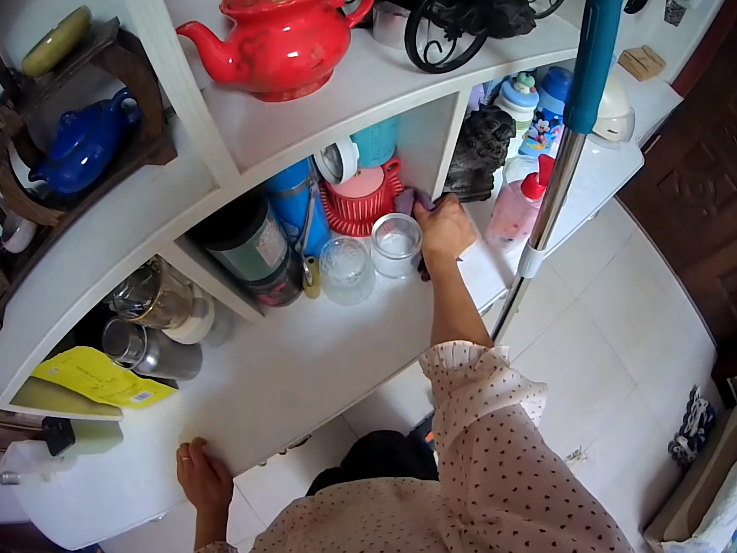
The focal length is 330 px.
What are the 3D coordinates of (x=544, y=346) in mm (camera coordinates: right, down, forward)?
(792, 325, 1335)

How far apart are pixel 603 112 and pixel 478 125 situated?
46.0 cm

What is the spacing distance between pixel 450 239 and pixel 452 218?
1.21 inches

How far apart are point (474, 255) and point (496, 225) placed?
0.216 feet

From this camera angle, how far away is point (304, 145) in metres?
0.25

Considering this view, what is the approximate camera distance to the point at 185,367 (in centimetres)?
42.2

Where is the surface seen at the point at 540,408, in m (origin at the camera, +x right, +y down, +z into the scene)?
(0.190, 0.150, 0.315)

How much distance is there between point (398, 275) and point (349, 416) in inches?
37.40

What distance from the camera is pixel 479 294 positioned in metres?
0.49

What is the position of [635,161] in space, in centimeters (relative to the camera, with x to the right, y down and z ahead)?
(65.4, -28.6, 58.6)

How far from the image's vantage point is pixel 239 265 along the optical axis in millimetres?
344

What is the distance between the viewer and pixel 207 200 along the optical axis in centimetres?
23.1

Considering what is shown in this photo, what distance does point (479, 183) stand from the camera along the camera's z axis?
505 millimetres

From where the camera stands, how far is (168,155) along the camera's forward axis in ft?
0.80

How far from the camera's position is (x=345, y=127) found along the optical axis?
0.834ft

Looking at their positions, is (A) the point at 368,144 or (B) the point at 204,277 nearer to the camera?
(B) the point at 204,277

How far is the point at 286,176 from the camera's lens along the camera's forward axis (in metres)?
0.33

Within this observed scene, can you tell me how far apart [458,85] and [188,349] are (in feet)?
1.56

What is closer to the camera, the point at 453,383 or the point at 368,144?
the point at 453,383

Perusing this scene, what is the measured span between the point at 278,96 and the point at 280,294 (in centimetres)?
25.2
